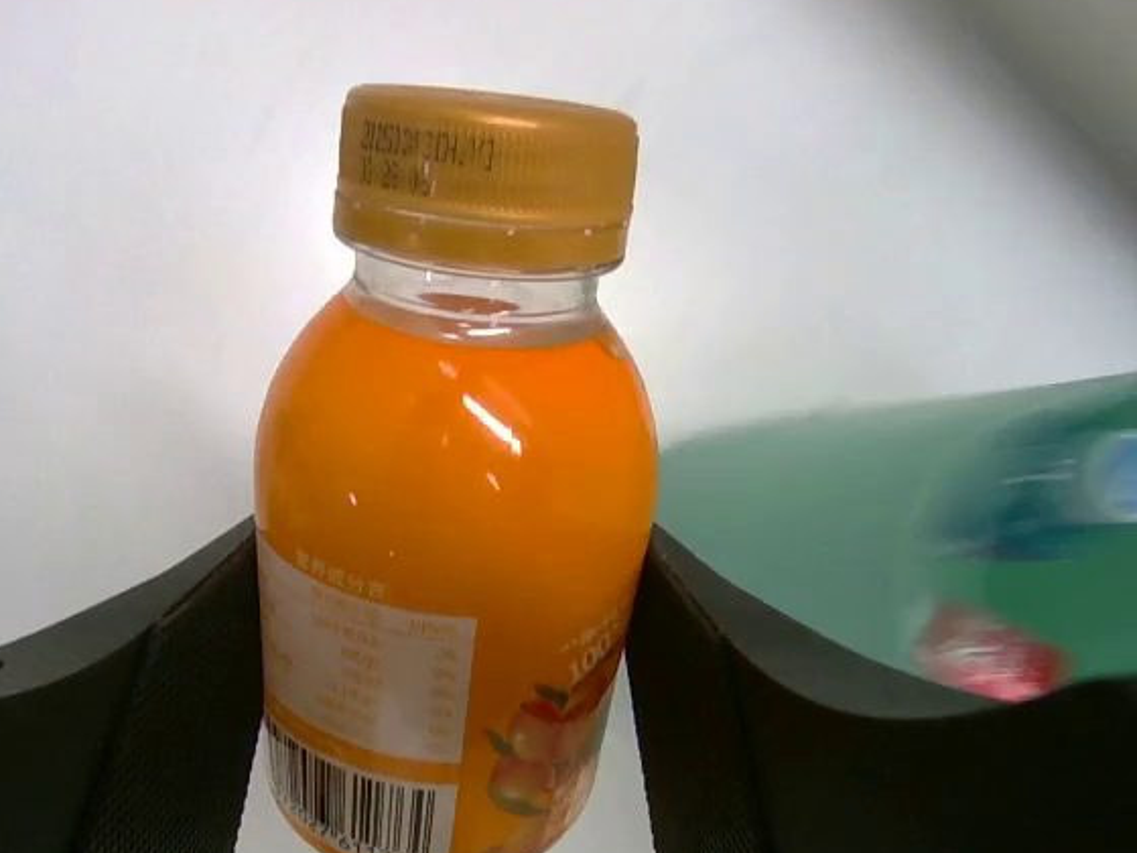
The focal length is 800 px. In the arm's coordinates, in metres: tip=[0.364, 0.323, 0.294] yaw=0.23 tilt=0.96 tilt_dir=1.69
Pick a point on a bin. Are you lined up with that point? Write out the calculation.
Bin: pixel (813, 527)
Going straight down, the gripper lands at: (454, 525)
Gap right in the image ≈ 0.116 m
Gap up in the image ≈ -0.004 m
Image right, in the arm's axes = (cos(yaw), sin(yaw)) = (cos(0.23), sin(0.23)) = (0.974, 0.228)
Image up, in the arm's axes = (-sin(yaw), cos(yaw)) = (-0.228, 0.974)
Move = gap right × image right + gap up × image up = 0.116 × (0.974, 0.228) + (-0.004) × (-0.228, 0.974) = (0.114, 0.023) m
Target = tip + move = (0.364, 0.323) + (0.114, 0.023) = (0.478, 0.346) m
Distance to move = √(0.114² + 0.023²) = 0.116 m
Lined up (within 0.02 m)? 0.116 ≥ 0.02, so no
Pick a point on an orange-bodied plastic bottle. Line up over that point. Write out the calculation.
Orange-bodied plastic bottle: pixel (457, 445)
Going straight down, the gripper lands at: (454, 525)
Gap right in the image ≈ -0.006 m
Gap up in the image ≈ 0.013 m
Image right, in the arm's axes = (cos(yaw), sin(yaw)) = (cos(0.23), sin(0.23)) = (0.974, 0.228)
Image up, in the arm's axes = (-sin(yaw), cos(yaw)) = (-0.228, 0.974)
Move = gap right × image right + gap up × image up = -0.006 × (0.974, 0.228) + 0.013 × (-0.228, 0.974) = (-0.009, 0.011) m
Target = tip + move = (0.364, 0.323) + (-0.009, 0.011) = (0.355, 0.334) m
Distance to move = √((-0.009)² + 0.011²) = 0.014 m
Lined up before the move (within 0.02 m)? 0.014 < 0.02, so yes
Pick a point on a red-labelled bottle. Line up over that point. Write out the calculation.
Red-labelled bottle: pixel (979, 652)
Going straight down, the gripper lands at: (454, 525)
Gap right in the image ≈ 0.257 m
Gap up in the image ≈ -0.065 m
Image right, in the arm's axes = (cos(yaw), sin(yaw)) = (cos(0.23), sin(0.23)) = (0.974, 0.228)
Image up, in the arm's axes = (-sin(yaw), cos(yaw)) = (-0.228, 0.974)
Move = gap right × image right + gap up × image up = 0.257 × (0.974, 0.228) + (-0.065) × (-0.228, 0.974) = (0.265, -0.005) m
Target = tip + move = (0.364, 0.323) + (0.265, -0.005) = (0.629, 0.318) m
Distance to move = √(0.265² + (-0.005)²) = 0.265 m
Lined up before the move (within 0.02 m)? 0.265 ≥ 0.02, so no
